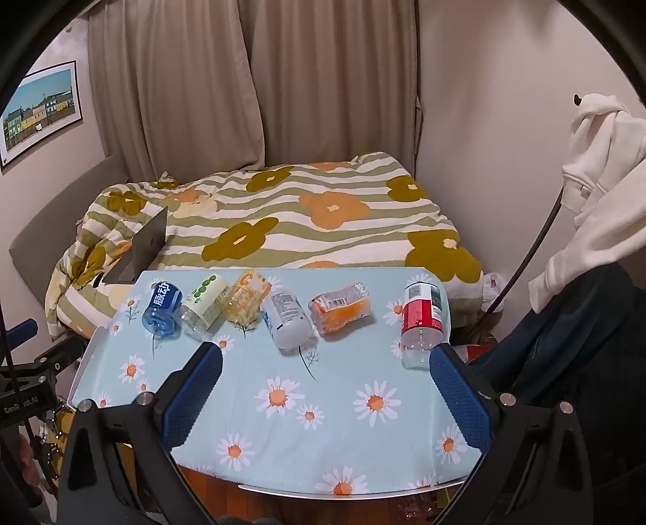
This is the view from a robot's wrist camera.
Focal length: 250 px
When you look at this photo, can you tell me which of the two, the surface at (402, 458) or the surface at (144, 142), is positioned farther away from the camera that took it?
the surface at (144, 142)
When you look at this photo, can you tell me which of the two, the surface at (238, 172) or the surface at (131, 395), is positioned farther away from the camera that took it?
the surface at (238, 172)
When you look at this photo, can you tell me which of the two, the surface at (164, 187) or the surface at (352, 430), is positioned farther away from the camera that took it?
the surface at (164, 187)
Quick one: depth of the surface at (313, 62)?
about 42.1 inches
